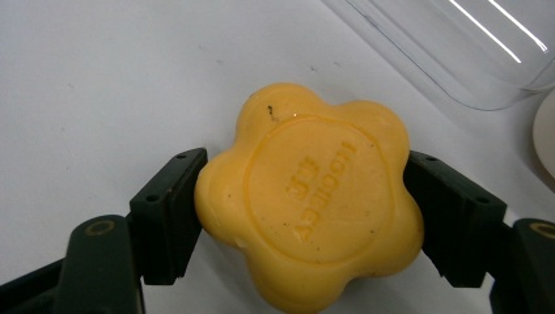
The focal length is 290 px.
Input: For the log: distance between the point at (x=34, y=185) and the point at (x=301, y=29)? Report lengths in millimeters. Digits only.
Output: 120
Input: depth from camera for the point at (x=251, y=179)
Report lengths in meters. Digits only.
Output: 0.074
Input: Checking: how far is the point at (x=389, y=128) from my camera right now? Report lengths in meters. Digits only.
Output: 0.078
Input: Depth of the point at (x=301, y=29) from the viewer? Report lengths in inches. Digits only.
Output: 4.7
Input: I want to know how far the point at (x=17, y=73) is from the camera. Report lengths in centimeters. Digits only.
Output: 11.2
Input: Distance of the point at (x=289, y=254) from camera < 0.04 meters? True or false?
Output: False.
